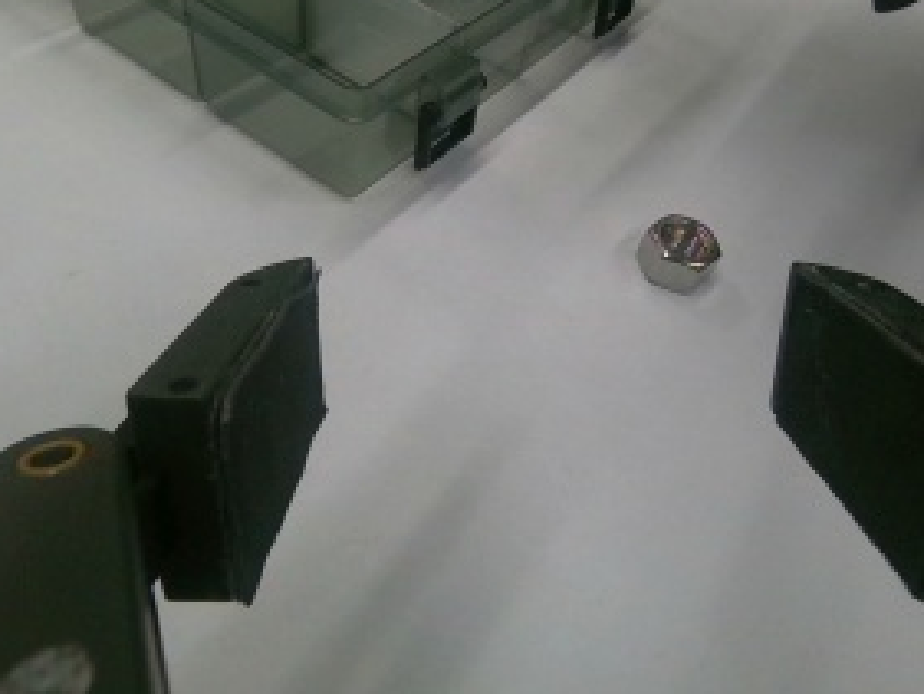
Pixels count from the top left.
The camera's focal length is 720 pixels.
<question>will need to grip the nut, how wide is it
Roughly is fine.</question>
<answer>1 inch.</answer>
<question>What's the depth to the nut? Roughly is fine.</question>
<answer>8 inches.</answer>
